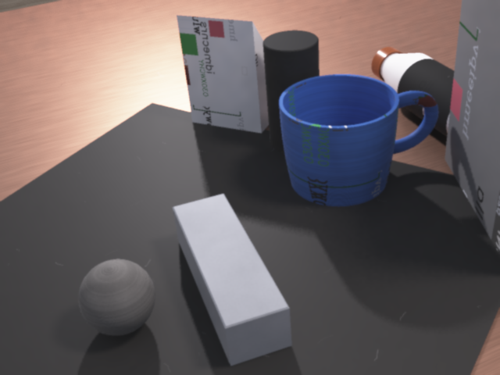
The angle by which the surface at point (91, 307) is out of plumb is 26 degrees.
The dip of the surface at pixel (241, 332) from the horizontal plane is 90 degrees.
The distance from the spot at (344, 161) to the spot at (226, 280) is 13 cm.
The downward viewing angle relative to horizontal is 34 degrees.
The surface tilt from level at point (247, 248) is 0 degrees.
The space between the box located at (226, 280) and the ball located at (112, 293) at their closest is 3 cm.
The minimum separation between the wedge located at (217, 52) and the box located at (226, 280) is 13 cm.
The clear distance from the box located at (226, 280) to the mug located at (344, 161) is 6 cm.
